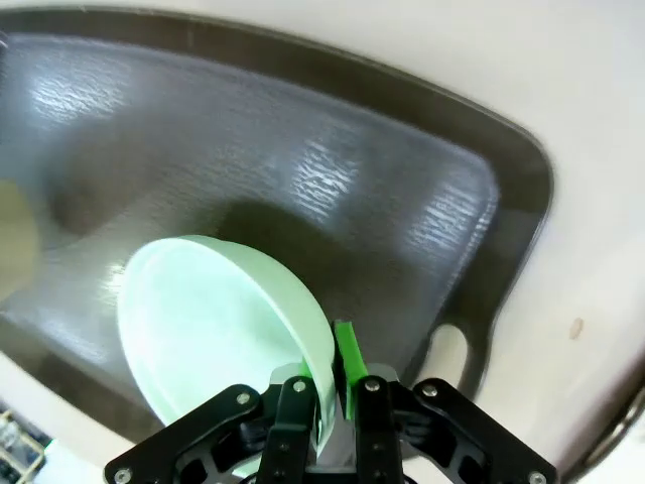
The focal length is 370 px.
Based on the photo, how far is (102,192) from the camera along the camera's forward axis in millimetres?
191

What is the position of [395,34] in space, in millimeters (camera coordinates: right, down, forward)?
(31, -100, 149)

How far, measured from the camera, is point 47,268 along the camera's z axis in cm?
21.5

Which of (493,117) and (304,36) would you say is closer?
(493,117)

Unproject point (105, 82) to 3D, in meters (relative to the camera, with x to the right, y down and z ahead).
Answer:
(-0.129, -0.097, 0.169)

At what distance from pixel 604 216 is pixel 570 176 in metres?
0.033

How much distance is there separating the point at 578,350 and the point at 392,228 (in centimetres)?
14.8

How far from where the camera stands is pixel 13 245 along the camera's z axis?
14.7 cm

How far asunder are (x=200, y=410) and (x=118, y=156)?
15.4cm

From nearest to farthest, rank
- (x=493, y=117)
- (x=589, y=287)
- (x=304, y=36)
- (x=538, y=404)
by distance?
(x=493, y=117), (x=304, y=36), (x=589, y=287), (x=538, y=404)

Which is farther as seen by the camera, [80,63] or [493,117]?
[80,63]

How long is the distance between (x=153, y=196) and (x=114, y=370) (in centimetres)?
14.7

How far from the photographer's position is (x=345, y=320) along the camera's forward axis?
0.645 feet

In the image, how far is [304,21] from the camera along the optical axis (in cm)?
15.1

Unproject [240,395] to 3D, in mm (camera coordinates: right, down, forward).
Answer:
(-28, 47, 110)

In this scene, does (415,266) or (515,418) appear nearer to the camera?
(415,266)

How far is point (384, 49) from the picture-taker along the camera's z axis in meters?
0.151

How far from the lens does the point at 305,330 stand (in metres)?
0.130

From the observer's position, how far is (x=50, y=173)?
7.53 inches

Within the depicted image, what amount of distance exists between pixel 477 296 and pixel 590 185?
88mm

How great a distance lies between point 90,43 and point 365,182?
0.185 meters

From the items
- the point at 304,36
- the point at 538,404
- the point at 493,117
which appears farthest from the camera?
the point at 538,404

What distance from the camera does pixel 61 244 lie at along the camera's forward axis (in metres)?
0.207
